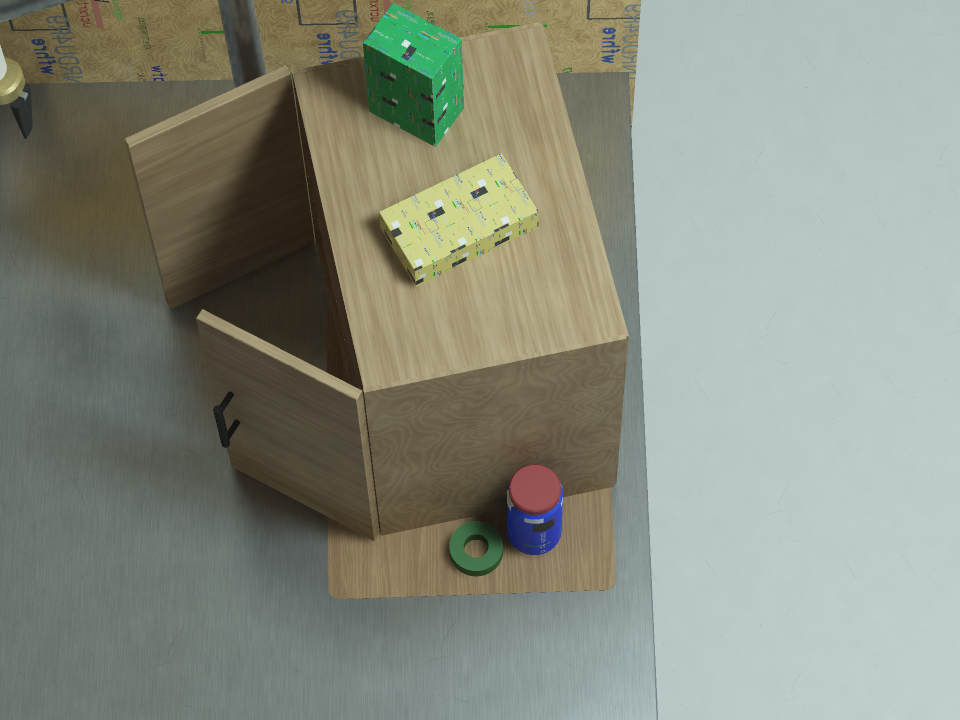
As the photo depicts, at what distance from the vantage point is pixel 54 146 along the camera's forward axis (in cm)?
373.9

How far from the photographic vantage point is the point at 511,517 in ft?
11.117

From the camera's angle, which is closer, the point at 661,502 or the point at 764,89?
the point at 661,502

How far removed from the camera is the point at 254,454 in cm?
343.4

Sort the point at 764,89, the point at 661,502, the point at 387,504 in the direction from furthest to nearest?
the point at 764,89 > the point at 661,502 > the point at 387,504

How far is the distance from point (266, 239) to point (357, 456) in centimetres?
46.7

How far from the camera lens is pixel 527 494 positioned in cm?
334.6

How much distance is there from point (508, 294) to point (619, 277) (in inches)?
20.52

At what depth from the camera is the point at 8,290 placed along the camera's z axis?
3.643 metres

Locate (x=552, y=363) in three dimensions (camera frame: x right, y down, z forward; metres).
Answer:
(0.084, 0.004, 3.131)

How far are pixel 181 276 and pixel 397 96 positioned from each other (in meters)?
0.526

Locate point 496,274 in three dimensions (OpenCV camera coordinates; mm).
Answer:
(19, -99, 3154)

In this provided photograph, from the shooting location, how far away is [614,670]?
3.399 metres

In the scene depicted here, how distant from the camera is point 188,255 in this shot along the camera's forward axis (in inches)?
138.77

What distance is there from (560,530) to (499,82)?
58.5 cm

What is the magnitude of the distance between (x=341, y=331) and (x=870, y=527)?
4.004 ft

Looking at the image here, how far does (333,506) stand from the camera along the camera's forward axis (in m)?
3.443

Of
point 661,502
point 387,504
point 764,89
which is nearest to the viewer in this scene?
point 387,504

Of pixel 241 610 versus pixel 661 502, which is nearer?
pixel 241 610

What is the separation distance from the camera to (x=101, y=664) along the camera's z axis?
11.190ft

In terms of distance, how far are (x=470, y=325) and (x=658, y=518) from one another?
1.399m

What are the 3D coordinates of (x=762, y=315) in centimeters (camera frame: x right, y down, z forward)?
(48.1, -7.6, 461.7)

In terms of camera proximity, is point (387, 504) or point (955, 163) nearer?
point (387, 504)
